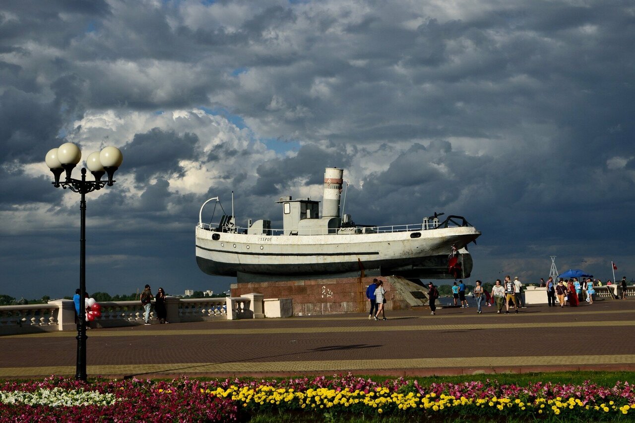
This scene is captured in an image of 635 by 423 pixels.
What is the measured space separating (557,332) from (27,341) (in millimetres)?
14989

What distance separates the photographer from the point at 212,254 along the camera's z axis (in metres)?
56.4

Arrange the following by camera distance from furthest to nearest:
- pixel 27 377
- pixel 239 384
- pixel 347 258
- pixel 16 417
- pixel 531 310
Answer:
pixel 347 258
pixel 531 310
pixel 27 377
pixel 239 384
pixel 16 417

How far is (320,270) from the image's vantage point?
2061 inches

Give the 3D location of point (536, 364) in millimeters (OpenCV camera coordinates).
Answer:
(3591, 2523, 11406)

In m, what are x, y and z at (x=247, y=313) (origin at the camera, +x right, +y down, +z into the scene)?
(-3.30, 4.82, 32.81)

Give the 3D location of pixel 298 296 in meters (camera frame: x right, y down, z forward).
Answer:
(-1.04, 4.80, 38.91)

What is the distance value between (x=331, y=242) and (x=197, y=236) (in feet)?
42.9

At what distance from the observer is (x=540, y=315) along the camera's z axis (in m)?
27.4

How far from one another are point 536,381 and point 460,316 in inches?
744

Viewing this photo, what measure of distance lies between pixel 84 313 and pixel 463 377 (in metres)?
6.29

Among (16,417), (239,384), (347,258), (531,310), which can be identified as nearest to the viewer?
(16,417)

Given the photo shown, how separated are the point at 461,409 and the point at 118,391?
4616 millimetres

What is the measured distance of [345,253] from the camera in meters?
50.9

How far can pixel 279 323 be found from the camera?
27.0m

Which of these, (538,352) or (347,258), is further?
(347,258)

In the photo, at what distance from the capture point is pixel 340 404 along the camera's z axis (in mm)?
8805

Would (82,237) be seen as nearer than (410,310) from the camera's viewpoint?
Yes

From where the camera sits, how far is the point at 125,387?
9.91 meters

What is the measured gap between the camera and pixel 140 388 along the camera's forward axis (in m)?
9.90

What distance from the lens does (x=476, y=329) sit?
67.8ft

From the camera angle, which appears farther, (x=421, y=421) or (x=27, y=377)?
(x=27, y=377)

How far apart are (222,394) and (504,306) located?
1221 inches
